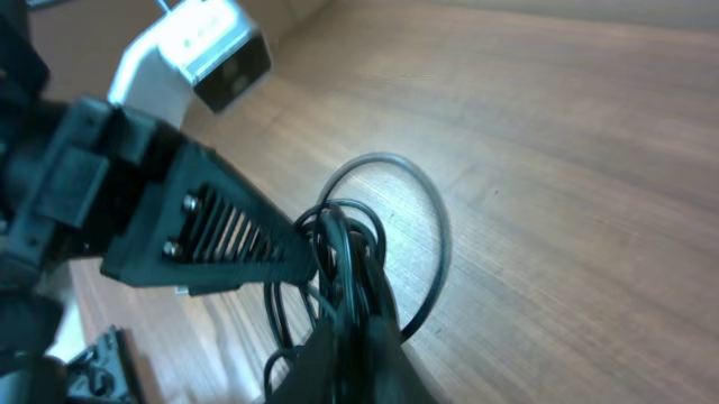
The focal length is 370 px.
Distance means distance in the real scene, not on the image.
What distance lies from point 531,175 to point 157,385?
1.578ft

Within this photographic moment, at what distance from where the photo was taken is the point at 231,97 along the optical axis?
190mm

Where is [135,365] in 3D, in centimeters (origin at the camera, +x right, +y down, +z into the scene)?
(-27.2, 20.2, 44.4)

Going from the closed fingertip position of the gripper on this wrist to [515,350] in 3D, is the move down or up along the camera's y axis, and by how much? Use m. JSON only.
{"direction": "down", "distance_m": 0.089}

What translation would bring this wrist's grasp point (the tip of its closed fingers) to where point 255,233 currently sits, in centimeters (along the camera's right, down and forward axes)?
(-4.5, -2.0, 7.0)

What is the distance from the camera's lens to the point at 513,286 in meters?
0.33

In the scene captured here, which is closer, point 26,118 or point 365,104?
point 26,118

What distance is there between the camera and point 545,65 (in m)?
0.48

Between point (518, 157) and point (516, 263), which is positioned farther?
point (518, 157)

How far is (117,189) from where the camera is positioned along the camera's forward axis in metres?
0.14

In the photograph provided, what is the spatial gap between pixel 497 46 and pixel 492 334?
42.0 cm

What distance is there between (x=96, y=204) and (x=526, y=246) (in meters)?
0.34

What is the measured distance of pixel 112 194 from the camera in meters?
0.14

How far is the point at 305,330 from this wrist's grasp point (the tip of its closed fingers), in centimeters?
31.1

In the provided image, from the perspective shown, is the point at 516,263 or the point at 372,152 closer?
the point at 516,263

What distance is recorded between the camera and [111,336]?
46.4 cm

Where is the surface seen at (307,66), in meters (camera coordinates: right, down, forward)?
(-0.096, -0.267, 0.721)

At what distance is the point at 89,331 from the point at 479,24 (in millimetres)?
750

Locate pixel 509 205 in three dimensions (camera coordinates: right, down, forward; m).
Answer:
(0.160, 0.005, 0.378)

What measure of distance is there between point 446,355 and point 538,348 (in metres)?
0.07

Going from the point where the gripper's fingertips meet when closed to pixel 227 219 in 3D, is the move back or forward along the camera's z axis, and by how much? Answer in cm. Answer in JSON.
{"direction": "forward", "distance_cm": 6.6}

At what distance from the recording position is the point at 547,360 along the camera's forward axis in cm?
28.7

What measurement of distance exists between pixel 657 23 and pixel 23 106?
24.24 inches

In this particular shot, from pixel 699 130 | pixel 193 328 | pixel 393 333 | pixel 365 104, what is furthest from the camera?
pixel 365 104

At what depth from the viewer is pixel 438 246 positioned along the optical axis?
383 millimetres

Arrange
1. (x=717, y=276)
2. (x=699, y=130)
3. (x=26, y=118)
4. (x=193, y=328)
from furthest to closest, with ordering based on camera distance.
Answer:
(x=193, y=328), (x=699, y=130), (x=717, y=276), (x=26, y=118)

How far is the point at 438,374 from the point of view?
1.022 feet
